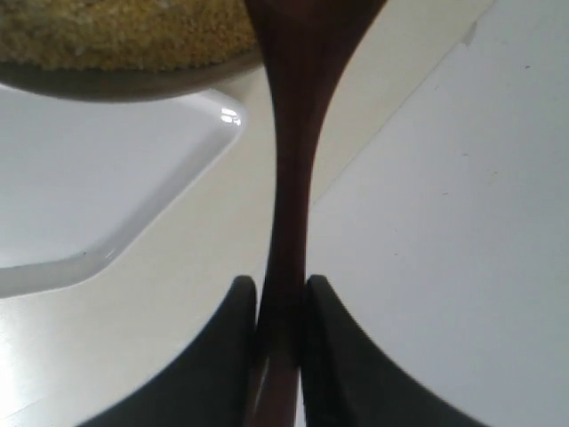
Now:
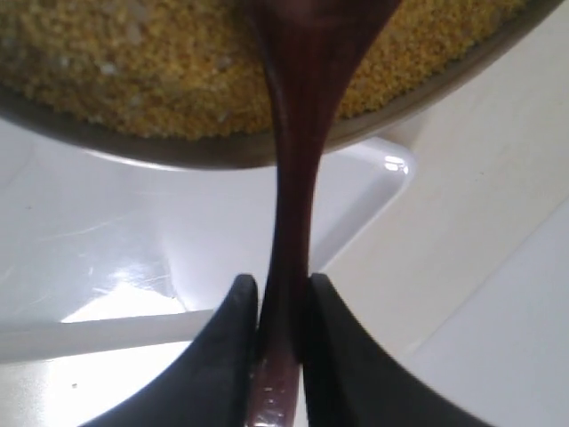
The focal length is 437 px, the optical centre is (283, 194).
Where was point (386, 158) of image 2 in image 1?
[221, 110]
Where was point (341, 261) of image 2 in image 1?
[175, 208]
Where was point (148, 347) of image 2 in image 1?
out of view
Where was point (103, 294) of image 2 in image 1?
out of view
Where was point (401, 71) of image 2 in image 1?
[246, 30]
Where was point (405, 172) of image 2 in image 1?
[238, 124]
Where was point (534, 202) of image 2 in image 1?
[338, 158]
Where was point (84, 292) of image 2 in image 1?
out of view
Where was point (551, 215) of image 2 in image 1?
[350, 170]
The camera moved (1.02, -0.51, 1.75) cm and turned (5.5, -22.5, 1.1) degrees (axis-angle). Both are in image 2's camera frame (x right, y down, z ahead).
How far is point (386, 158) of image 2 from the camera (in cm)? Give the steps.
In image 1: (221, 110)
Lens distortion: small
With the camera's turn undone = (221, 110) rotated by (-5.5, 22.5, -1.1) degrees = (394, 152)
Shift in x = 394 − 386 = 8 px, too small to triangulate
Depth ≈ 25.6 cm
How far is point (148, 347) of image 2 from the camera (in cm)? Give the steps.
In image 1: out of view, so can't triangulate
Depth ≈ 29.5 cm
